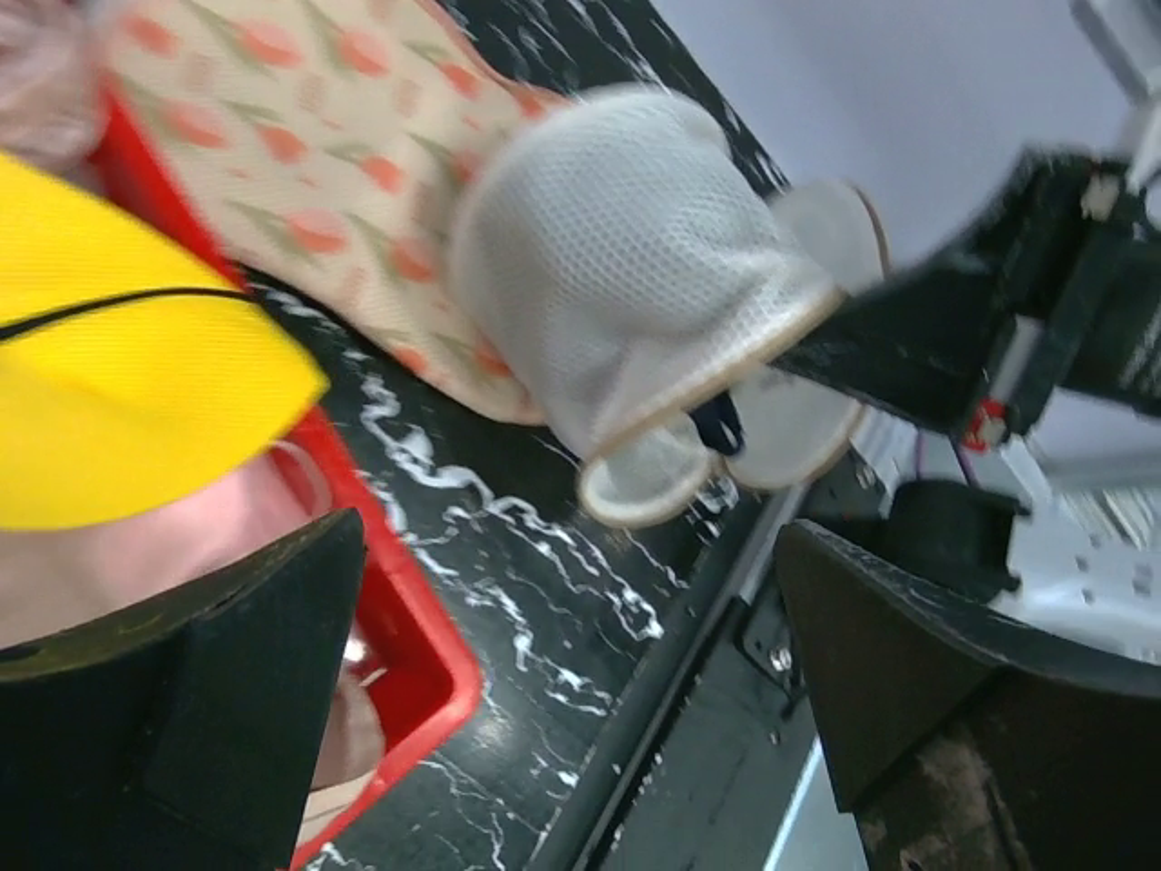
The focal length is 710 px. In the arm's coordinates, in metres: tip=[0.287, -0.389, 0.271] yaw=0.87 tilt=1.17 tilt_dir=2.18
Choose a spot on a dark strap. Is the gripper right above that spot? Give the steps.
Dark strap: pixel (146, 298)
Where the gripper would land: (319, 573)
Offset right in the image ≈ -0.090 m
Offset up in the image ≈ 0.091 m
Image right, in the arm's axes = (cos(yaw), sin(yaw)) = (cos(0.87), sin(0.87)) = (0.645, 0.764)
Image up, in the arm's axes = (-sin(yaw), cos(yaw)) = (-0.764, 0.645)
Move = offset right × image right + offset up × image up = -0.090 × (0.645, 0.764) + 0.091 × (-0.764, 0.645) = (-0.128, -0.010) m
Target = tip + move = (0.287, -0.389) + (-0.128, -0.010) = (0.159, -0.399) m
Length of the move = √((-0.128)² + (-0.010)²) = 0.128 m
Lined up (within 0.02 m)? 0.128 ≥ 0.02, so no
